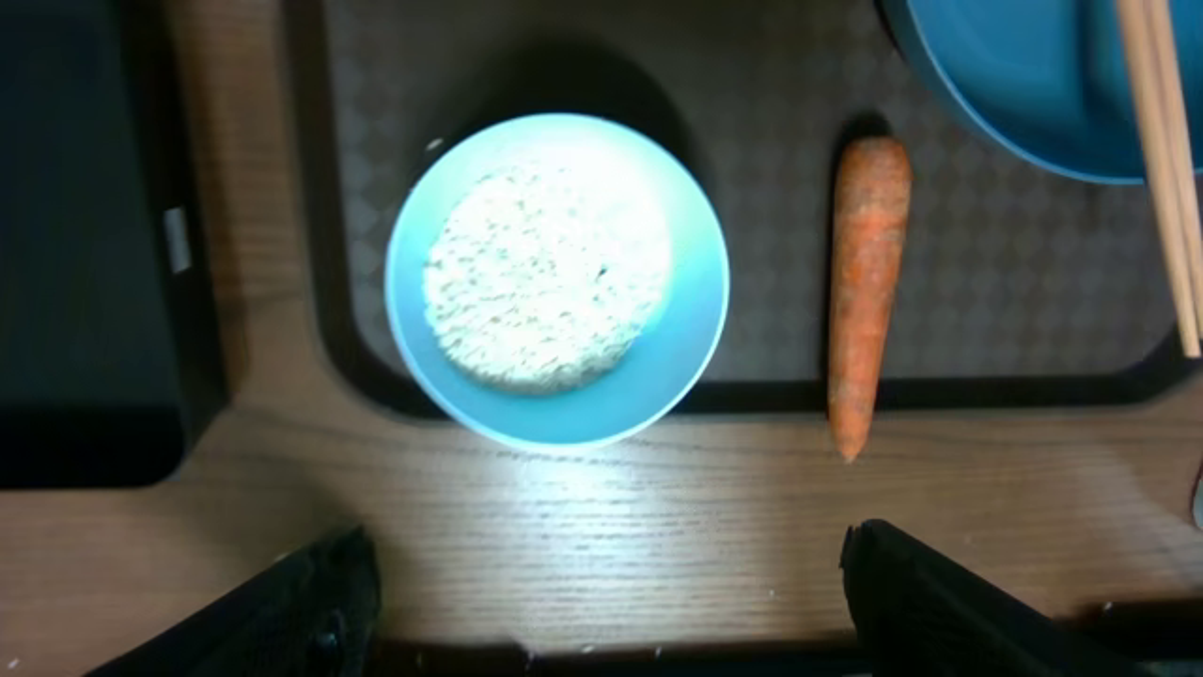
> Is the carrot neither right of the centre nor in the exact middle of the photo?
no
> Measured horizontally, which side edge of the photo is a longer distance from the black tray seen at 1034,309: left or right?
left
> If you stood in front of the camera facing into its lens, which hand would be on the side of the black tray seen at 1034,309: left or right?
left
